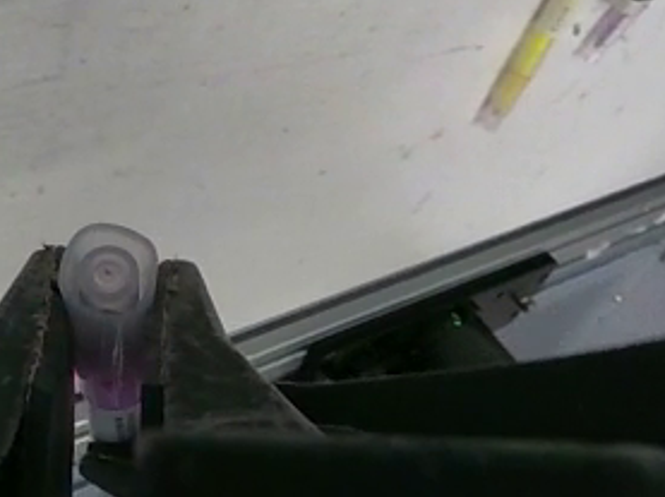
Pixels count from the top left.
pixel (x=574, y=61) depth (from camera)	17.3in
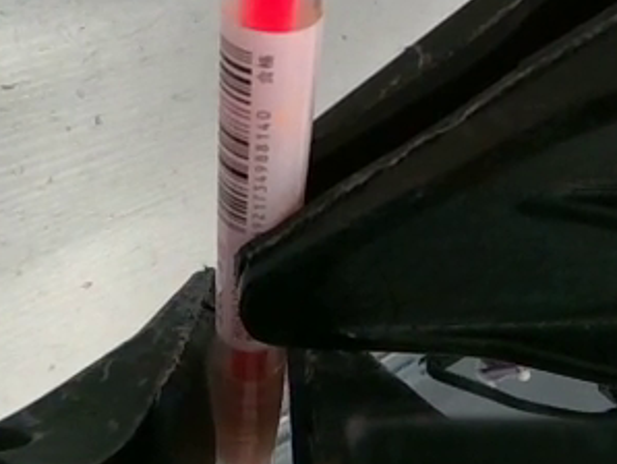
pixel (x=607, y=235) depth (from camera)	3.4in
